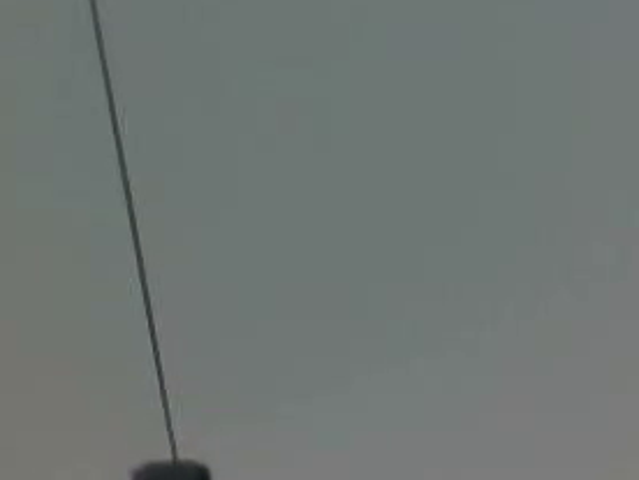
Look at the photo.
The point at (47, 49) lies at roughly 52 centimetres from the camera.
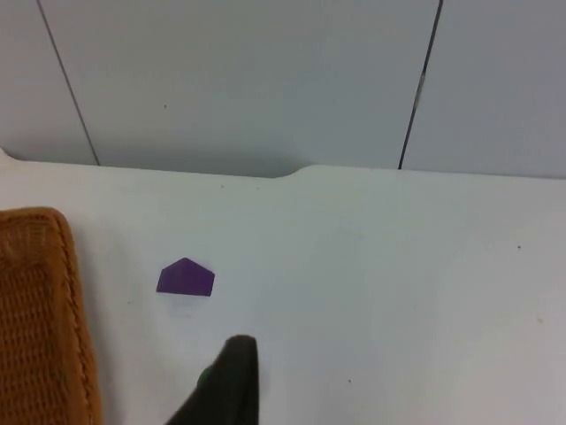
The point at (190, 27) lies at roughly 56 centimetres from the camera.
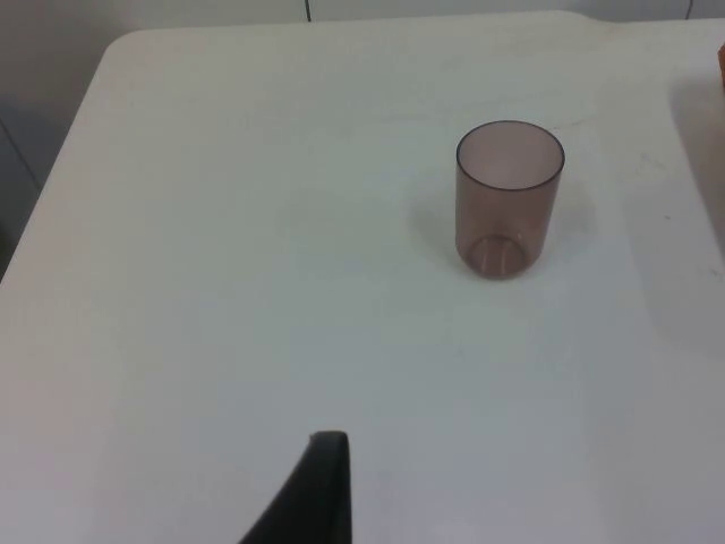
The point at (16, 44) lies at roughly 76 centimetres from the camera.
